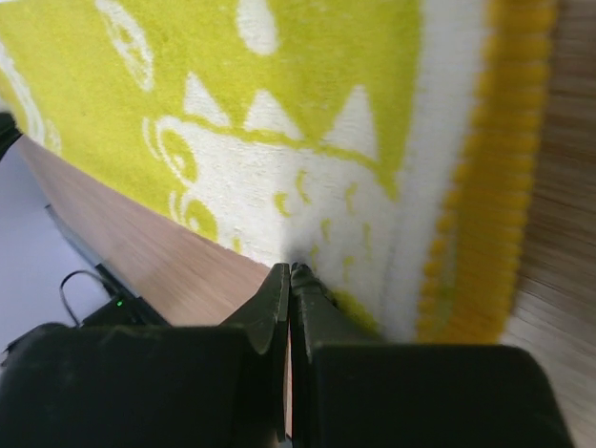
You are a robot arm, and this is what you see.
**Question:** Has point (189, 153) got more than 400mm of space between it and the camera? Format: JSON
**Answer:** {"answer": false}

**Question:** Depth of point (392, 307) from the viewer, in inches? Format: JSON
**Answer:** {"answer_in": 4.6}

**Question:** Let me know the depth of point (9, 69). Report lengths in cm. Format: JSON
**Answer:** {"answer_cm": 30.2}

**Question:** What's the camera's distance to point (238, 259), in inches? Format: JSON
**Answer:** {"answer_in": 7.9}

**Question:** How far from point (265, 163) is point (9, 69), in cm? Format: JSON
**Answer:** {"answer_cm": 30.2}

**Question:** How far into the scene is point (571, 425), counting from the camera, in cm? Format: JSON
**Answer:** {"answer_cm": 10.0}

